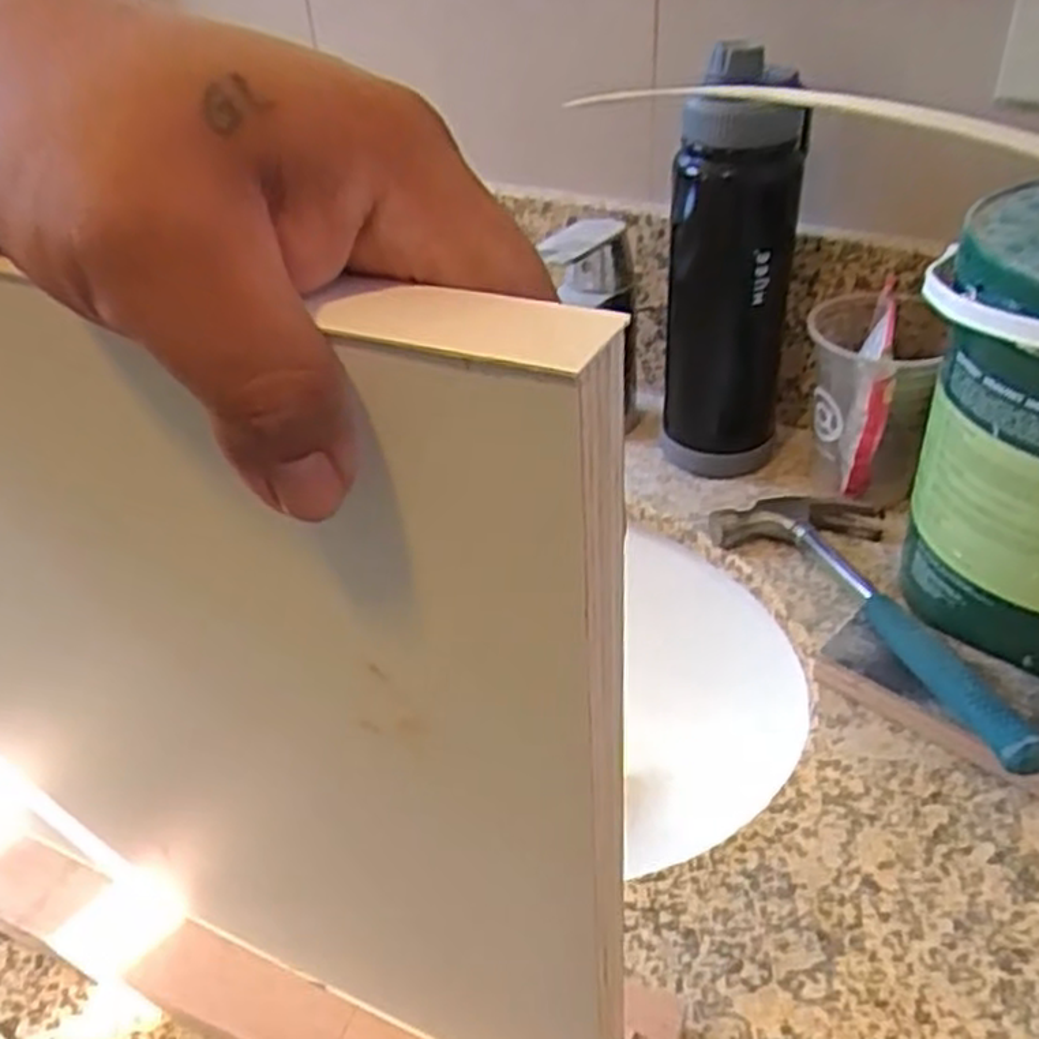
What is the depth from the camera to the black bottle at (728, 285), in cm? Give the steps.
Edge pixels: (752, 43), (703, 475)
Physical size across the line of sight: about 28.7 cm
Size in the image = sqrt((752 - 703)^2 + (475 - 43)^2) = 435 px
Focal length: about 950 px
Distance = focal length * physical size / size in the image = 950 * 28.7 / 435 = 62.7 cm
